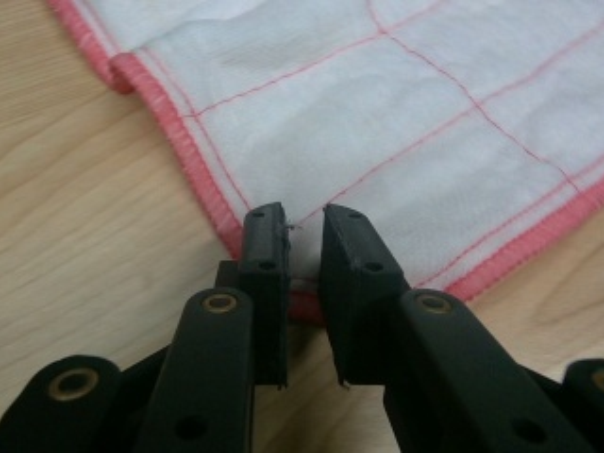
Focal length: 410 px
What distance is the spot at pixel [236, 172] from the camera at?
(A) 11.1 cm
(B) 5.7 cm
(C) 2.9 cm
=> A
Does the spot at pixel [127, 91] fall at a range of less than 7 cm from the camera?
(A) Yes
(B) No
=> B
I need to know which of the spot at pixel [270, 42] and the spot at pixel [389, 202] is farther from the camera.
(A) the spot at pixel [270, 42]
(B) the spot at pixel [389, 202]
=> A
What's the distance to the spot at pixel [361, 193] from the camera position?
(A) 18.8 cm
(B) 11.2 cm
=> B
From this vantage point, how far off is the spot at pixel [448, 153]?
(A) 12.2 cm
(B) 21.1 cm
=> A
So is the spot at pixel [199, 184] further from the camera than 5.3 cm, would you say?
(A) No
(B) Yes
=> B
